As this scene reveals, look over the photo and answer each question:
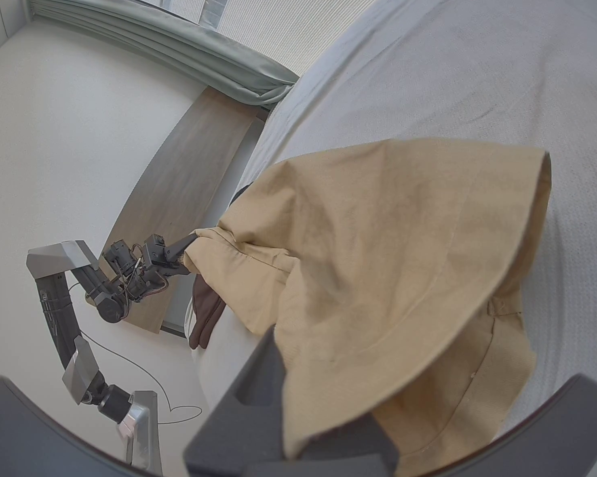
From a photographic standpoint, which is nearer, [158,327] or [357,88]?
[357,88]

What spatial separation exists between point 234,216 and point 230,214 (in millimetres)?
10

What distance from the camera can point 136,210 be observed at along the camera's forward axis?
2.771 ft

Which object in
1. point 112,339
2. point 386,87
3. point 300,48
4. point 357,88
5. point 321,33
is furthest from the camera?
point 300,48

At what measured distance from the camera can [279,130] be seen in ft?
2.542

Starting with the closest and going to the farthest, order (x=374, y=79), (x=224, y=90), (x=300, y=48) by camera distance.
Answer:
(x=374, y=79) → (x=300, y=48) → (x=224, y=90)

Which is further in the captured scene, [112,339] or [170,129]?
[170,129]

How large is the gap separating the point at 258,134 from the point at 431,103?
50.87 inches

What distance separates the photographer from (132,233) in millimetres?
826

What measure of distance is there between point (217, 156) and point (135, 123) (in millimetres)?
549

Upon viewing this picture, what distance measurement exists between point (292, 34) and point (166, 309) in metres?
1.573

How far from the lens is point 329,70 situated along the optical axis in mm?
564

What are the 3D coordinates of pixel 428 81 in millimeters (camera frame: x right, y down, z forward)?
(160, -183, 184)

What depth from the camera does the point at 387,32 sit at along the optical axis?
317 millimetres

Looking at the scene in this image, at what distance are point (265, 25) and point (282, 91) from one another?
41.1 cm

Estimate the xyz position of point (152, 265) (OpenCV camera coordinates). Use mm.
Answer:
(-258, 55, 325)

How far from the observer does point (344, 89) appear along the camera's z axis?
388mm

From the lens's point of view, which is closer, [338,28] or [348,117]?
[348,117]

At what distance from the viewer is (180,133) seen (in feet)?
3.224

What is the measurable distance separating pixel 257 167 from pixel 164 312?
0.782 m

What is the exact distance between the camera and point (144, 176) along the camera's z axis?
87.2cm

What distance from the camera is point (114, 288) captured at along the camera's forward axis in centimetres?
33.1

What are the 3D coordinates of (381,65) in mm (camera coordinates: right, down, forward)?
(156, -309, 289)
